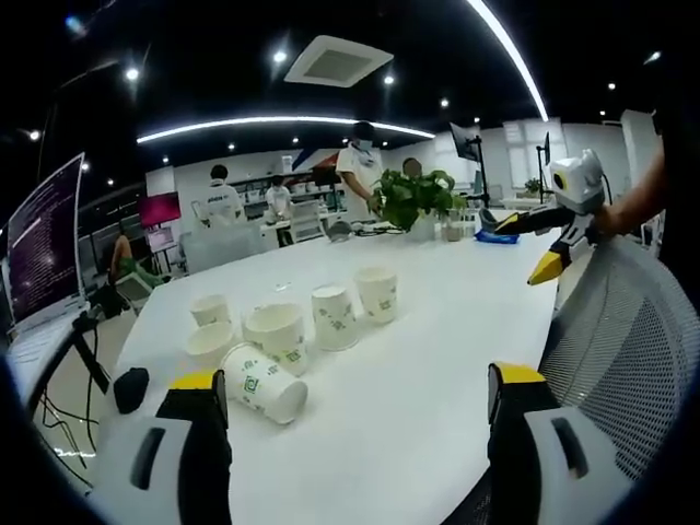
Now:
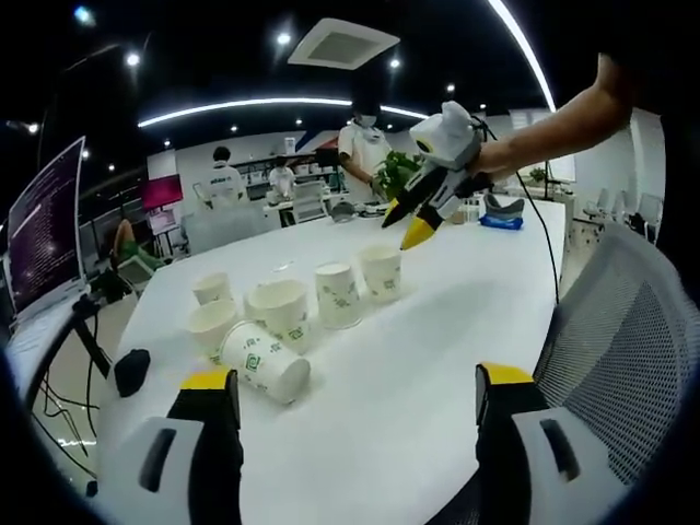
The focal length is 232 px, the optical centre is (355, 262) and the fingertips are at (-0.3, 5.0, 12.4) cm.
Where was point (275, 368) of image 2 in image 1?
[272, 390]
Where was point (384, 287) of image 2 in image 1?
[380, 308]
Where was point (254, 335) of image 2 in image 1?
[251, 357]
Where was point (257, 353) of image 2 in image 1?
[255, 376]
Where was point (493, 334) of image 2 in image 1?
[492, 348]
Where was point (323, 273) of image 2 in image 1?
[319, 296]
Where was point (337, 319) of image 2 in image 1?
[334, 341]
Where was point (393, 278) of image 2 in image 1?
[389, 299]
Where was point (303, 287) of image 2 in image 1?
[300, 311]
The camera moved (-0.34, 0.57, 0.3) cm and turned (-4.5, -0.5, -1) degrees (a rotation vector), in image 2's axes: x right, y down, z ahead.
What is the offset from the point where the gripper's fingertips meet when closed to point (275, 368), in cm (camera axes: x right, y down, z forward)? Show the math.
In image 1: (272, 390)
Lens distortion: too large to triangulate
Depth by eye ≈ 19.4 cm
Right of the camera ≈ -7.7 cm
Down from the camera ≈ 10.1 cm
From the fingertips = (right, down, depth) − fingertips = (-7.7, 10.1, 19.4) − (-0.3, 5.0, 12.4) = (-7.4, 5.1, 7.0) cm
Between the fingers? no
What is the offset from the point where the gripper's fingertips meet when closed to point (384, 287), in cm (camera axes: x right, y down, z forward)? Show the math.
In image 1: (380, 308)
Lens distortion: small
Corrected for the turn = (380, 308) rotated by (4.5, 0.5, 1) degrees = (381, 290)
Parallax in x = 381 − 384 = -3 px, too small to triangulate
Depth by eye ≈ 36.7 cm
Right of the camera = (x − centre x) × depth / focal length = (384 − 355) × 36.7 / 232 = 4.6 cm
Down from the camera = (y − centre y) × depth / focal length = (287 − 262) × 36.7 / 232 = 4.0 cm
From the fingertips = (right, down, depth) − fingertips = (4.6, 4.0, 36.7) − (-0.3, 5.0, 12.4) = (4.9, -1.0, 24.3) cm
Between the fingers? no
